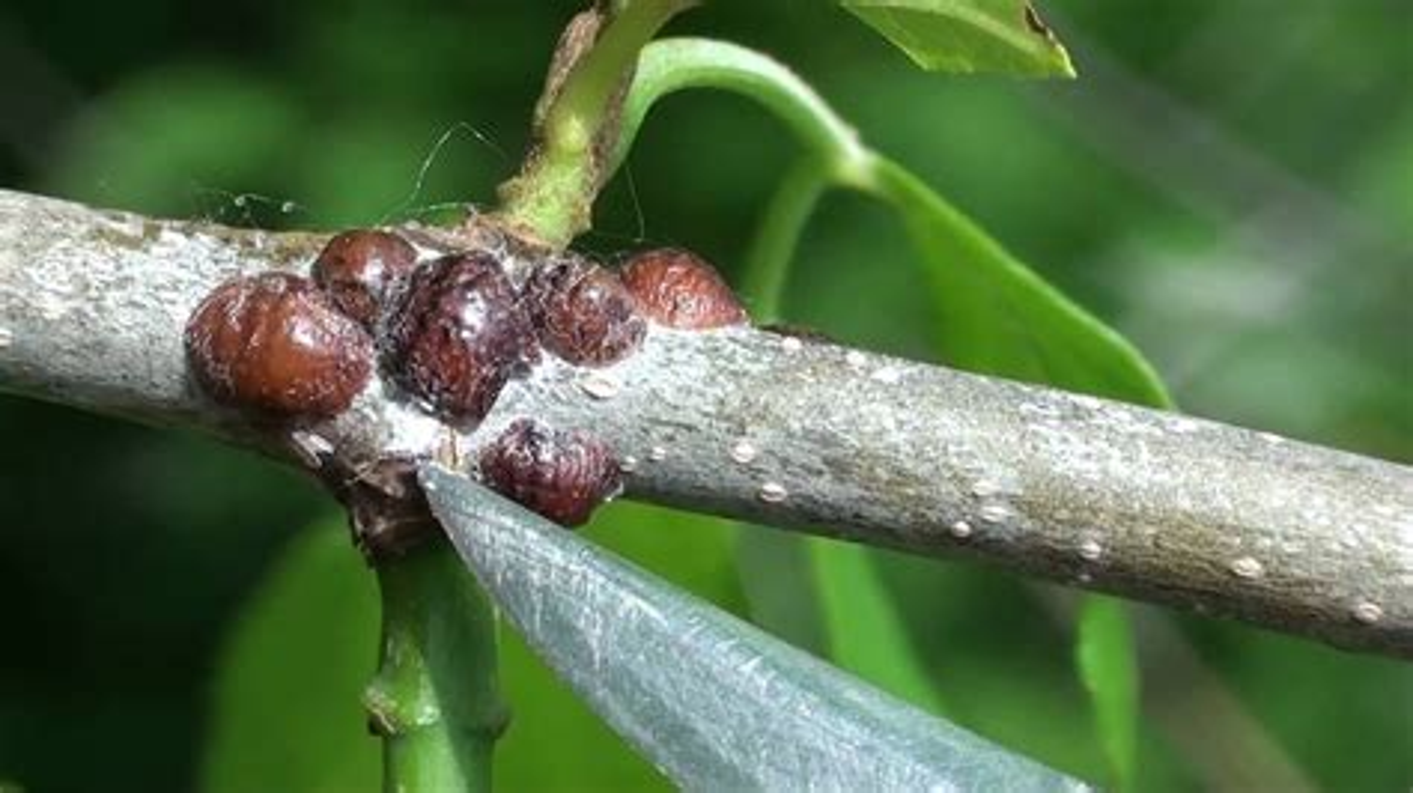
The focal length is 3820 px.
**Question:** how big is the cluster of scale insect lengthwise
**Answer:** 0.012 m

**Question:** How far off is the glossy brown shell near (278,347) from whoever took this picture?
(a) 0.155 m
(b) 0.043 m
(c) 0.081 m
**Answer:** c

**Question:** If you measured from the camera, would the cluster of scale insect or the green leaf near (1009,308) be closer?
(a) the cluster of scale insect
(b) the green leaf
**Answer:** a

**Question:** What's the distance to the leaf stem near (752,84) from the camera position?
(a) 0.014 m
(b) 0.050 m
(c) 0.027 m
(d) 0.094 m
**Answer:** d

**Question:** Distance from the cluster of scale insect near (448,344) to the leaf stem near (752,84)?
**Answer:** 0.016 m

